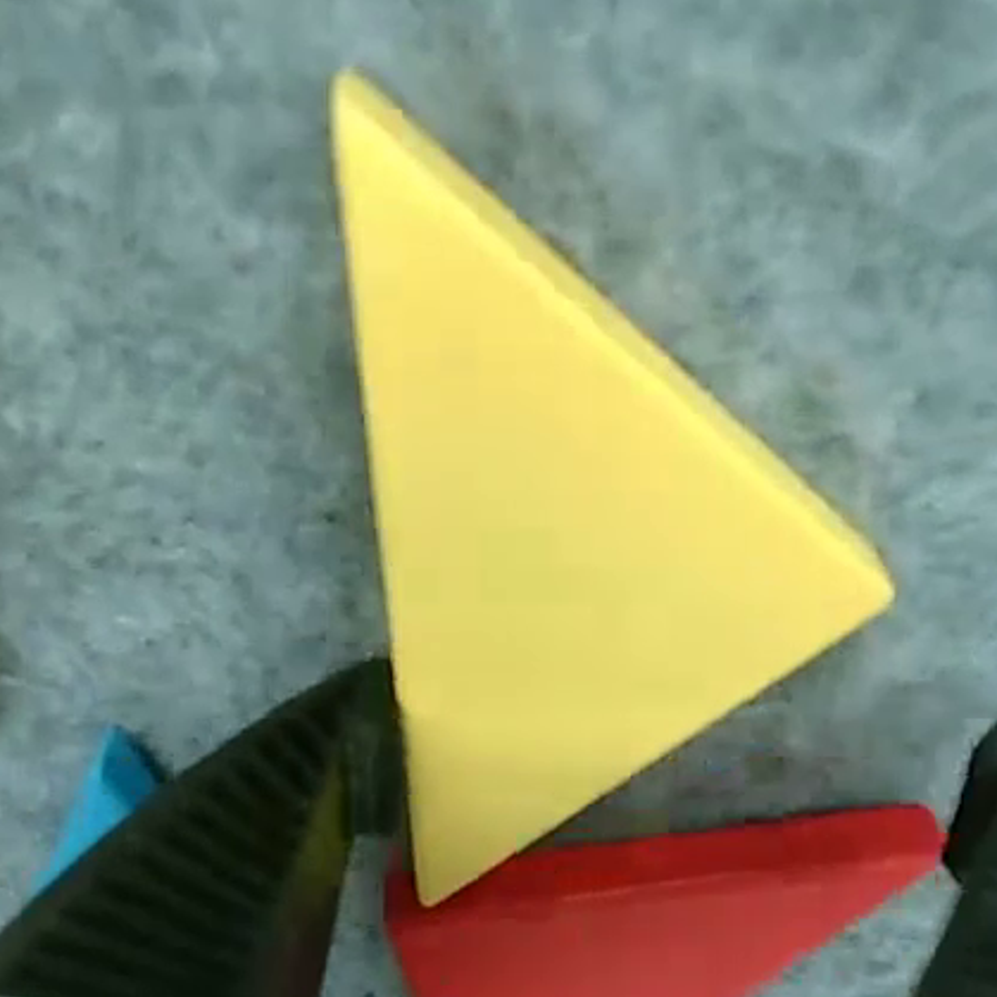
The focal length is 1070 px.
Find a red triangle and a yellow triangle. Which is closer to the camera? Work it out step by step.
Red triangle: at (631, 931), depth ≈ 13.1 cm
Yellow triangle: at (560, 517), depth ≈ 9.3 cm
Compare the depths: 9.3 < 13.1
Answer: yellow triangle
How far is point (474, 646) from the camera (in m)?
0.101
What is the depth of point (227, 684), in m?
0.119
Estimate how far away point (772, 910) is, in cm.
12.9
